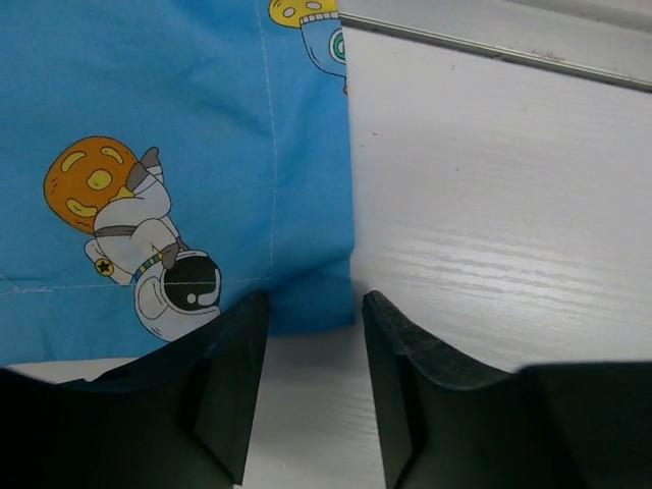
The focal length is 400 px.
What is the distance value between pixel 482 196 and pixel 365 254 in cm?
4.9

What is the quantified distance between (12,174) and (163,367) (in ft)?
0.386

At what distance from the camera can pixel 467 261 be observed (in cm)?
15.2

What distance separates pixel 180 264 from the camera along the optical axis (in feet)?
0.489

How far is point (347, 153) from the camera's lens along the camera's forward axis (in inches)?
5.78

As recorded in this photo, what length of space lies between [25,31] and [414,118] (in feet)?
0.457

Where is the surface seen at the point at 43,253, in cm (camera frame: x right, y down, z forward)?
(-10.6, 0.1, 14.6)

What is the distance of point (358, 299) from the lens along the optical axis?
5.98 inches

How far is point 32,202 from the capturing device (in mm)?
144

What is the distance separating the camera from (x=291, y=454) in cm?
15.6

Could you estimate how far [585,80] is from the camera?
5.85 inches

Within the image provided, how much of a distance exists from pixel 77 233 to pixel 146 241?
25mm

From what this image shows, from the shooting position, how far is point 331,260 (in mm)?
150

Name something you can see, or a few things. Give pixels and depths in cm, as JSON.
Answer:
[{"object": "metal rail", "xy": [489, 50], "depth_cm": 14.7}]

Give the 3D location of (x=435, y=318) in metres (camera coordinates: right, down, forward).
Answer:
(0.041, 0.026, 0.153)
